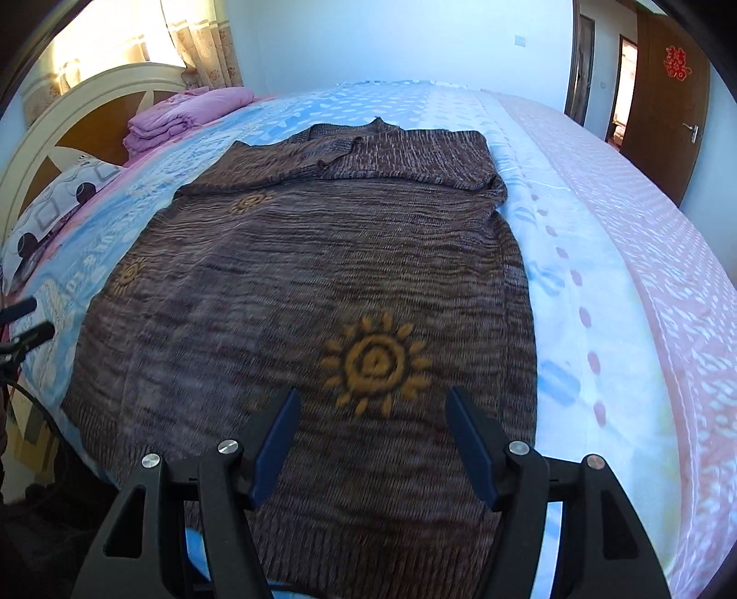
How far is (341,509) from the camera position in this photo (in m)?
0.10

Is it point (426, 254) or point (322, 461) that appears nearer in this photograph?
point (322, 461)

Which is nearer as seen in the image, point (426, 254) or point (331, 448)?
point (331, 448)

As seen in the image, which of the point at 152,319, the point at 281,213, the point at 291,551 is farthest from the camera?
the point at 281,213

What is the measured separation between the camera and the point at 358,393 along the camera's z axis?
13.3 cm

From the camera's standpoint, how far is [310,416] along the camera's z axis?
12.8cm

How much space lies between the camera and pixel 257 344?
0.15 metres

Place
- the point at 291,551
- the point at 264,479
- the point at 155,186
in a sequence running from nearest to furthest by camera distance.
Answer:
the point at 264,479 < the point at 291,551 < the point at 155,186

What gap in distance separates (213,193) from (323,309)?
0.26m

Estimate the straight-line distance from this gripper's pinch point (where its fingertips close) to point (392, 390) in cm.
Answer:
1.0

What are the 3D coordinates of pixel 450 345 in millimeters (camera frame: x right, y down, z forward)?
(42, 15, 142)

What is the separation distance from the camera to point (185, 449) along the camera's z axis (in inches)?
4.63

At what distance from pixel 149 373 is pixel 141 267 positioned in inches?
5.56

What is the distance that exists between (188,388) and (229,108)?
1.35 meters

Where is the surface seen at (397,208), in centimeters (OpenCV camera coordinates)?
(2.2, -8.9, 21.9)

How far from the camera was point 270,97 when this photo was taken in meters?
1.01

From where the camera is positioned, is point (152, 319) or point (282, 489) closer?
point (282, 489)

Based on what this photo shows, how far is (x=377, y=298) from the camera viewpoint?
163 mm

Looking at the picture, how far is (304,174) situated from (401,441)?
0.26 metres

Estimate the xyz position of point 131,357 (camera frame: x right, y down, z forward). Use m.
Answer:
(-0.174, 0.029, 0.149)

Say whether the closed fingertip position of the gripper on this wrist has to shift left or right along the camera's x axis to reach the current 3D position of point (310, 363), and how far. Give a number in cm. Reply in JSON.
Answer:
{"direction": "left", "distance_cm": 3.2}

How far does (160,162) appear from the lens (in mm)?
503

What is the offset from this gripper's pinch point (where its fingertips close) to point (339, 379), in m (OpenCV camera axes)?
(-0.017, -0.005, 0.008)

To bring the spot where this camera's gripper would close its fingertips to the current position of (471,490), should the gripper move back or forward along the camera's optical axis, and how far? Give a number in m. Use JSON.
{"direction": "back", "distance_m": 0.026}

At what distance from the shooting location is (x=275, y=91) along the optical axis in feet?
5.47

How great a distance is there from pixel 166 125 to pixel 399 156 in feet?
3.74

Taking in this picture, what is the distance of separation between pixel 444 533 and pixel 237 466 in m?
0.09
